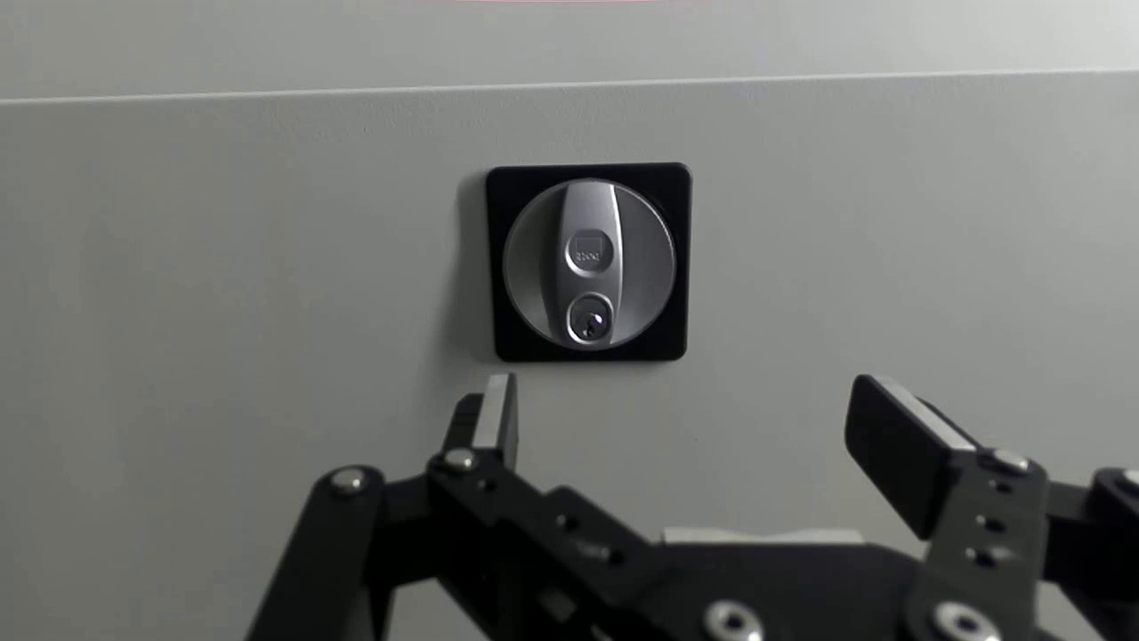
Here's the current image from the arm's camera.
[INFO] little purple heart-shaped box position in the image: Not found
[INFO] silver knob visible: Yes
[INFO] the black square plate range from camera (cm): 29
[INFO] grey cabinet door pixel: column 267, row 311
